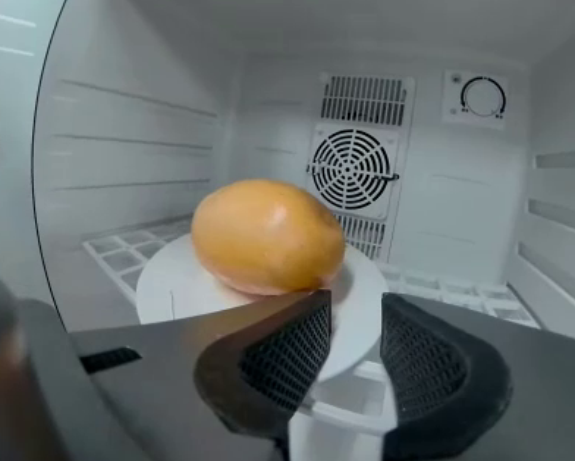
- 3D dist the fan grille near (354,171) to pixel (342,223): 0.059 m
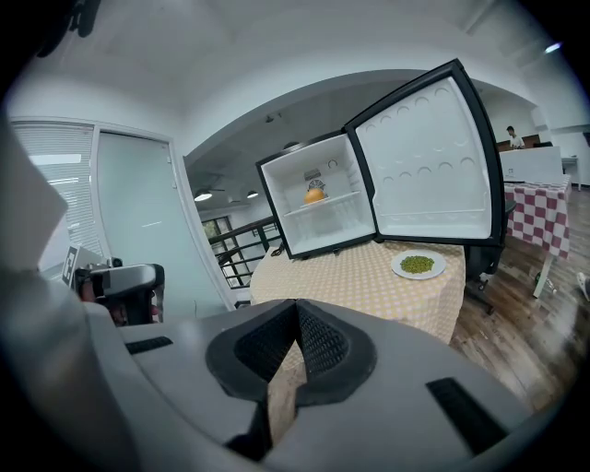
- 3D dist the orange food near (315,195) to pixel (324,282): 0.372 m
